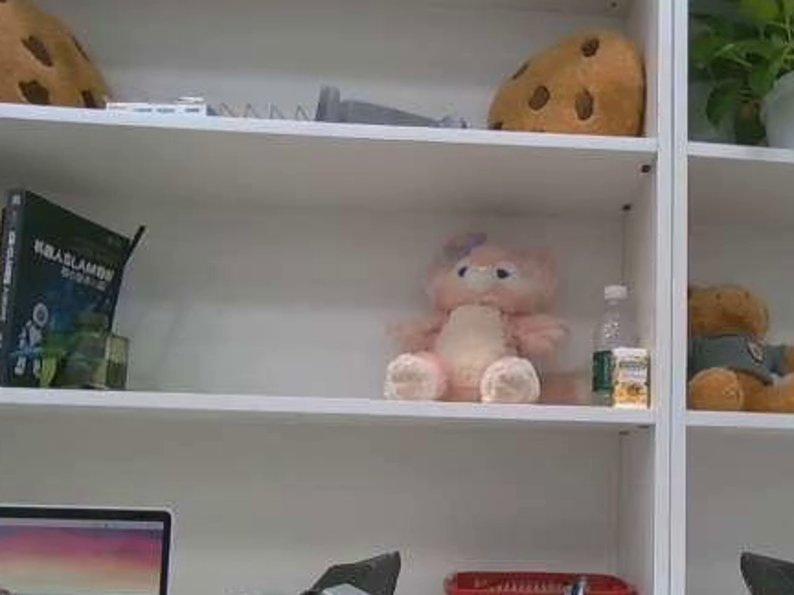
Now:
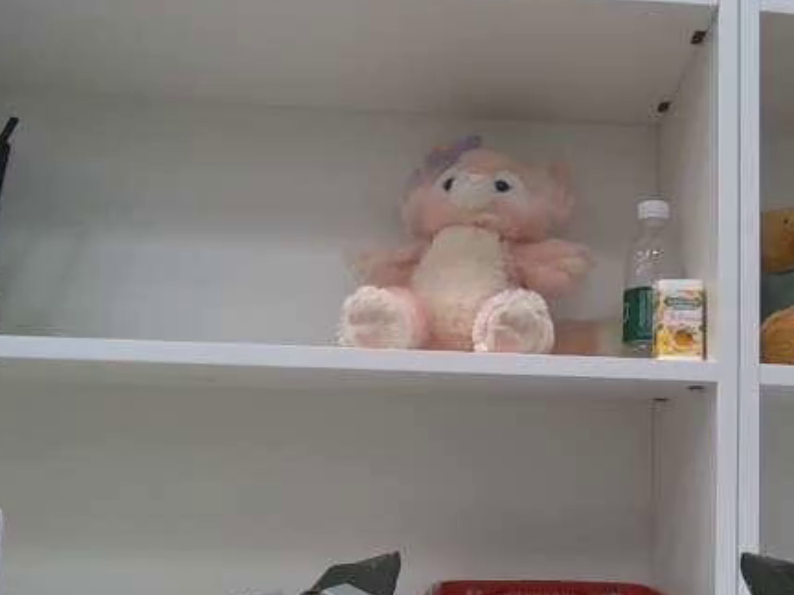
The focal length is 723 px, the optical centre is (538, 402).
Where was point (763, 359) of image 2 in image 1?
[690, 406]
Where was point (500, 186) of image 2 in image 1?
[501, 273]
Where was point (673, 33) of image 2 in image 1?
[627, 168]
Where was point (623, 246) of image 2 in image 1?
[594, 317]
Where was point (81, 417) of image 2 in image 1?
[181, 446]
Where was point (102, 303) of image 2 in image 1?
[197, 359]
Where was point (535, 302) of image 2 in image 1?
[526, 366]
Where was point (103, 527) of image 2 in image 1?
[198, 531]
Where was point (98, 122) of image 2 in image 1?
[194, 220]
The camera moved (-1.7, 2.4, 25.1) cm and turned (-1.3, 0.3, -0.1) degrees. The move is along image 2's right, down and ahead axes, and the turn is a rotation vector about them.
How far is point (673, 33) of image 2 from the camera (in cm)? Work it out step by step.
Match in image 1: (627, 168)
Lens distortion: small
Corrected for the turn = (627, 168) rotated by (1.3, -0.3, 0.1) degrees = (624, 150)
Parallax in y = 150 - 33 = 117 px
Pixels from centre = 150 - 402 = -252 px
Depth = (focal length * move down - pixels from centre * move ahead) / parallax = (723 * 2.4 - (-252) * 25.1) / 117 = (1735.2 - (-6325.2)) / 117 = 8060.4 / 117 = 68.9 cm
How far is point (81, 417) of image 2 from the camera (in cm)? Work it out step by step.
Match in image 1: (181, 446)
Lens distortion: small
Corrected for the turn = (181, 446) rotated by (1.3, -0.3, 0.1) degrees = (177, 429)
Parallax in x = 177 - 81 = 96 px
Pixels from centre = 177 - 538 = -361 px
Depth = (focal length * move right - pixels from centre * move ahead) / parallax = (723 * (-1.7) - (-361) * 25.1) / 96 = (-1229.1 - (-9061.1)) / 96 = 7832 / 96 = 81.6 cm
